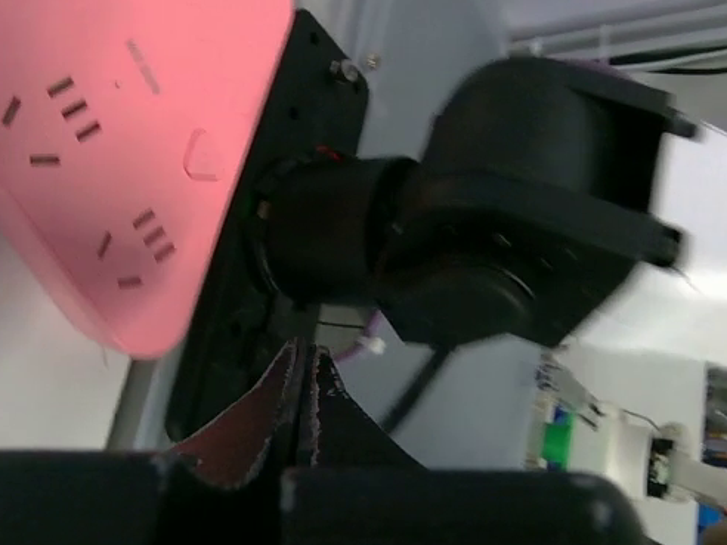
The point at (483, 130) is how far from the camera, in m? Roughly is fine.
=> 0.17
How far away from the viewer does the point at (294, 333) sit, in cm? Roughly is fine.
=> 27
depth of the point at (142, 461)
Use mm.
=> 34
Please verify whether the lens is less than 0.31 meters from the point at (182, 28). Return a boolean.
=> true
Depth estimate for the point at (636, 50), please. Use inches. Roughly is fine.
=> 19
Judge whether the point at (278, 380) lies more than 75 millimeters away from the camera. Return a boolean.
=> true
